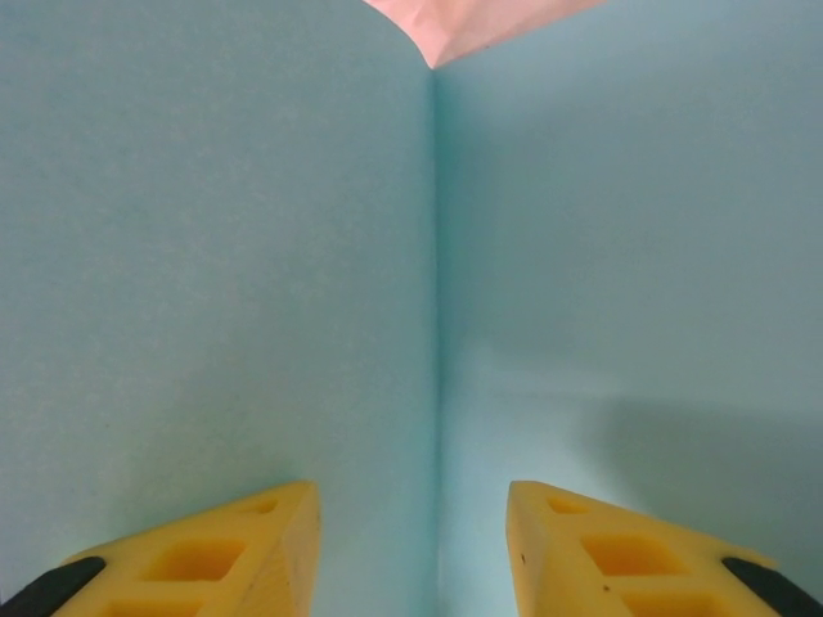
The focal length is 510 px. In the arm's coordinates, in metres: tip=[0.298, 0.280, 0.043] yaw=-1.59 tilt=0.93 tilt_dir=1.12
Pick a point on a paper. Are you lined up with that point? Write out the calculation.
Paper: at (446, 28)
Spot straight below the gripper: (519, 462)
Gap right in the picture: about -0.022 m
Gap up in the picture: about 0.099 m
Picture right, in the arm's axes = (cos(yaw), sin(yaw)) = (cos(-1.59), sin(-1.59)) = (-0.019, -1.000)
Picture up, in the arm's axes = (-sin(yaw), cos(yaw)) = (1.000, -0.019)
Move = gap right * picture right + gap up * picture up = -0.022 * (-0.019, -1.000) + 0.099 * (1.000, -0.019) = (0.099, 0.020) m
Goal = tip + move = (0.298, 0.280) + (0.099, 0.020) = (0.397, 0.300) m
Distance to move = sqrt(0.099^2 + 0.020^2) = 0.101 m
Lined up (within 0.02 m)? 0.101 >= 0.02, so no
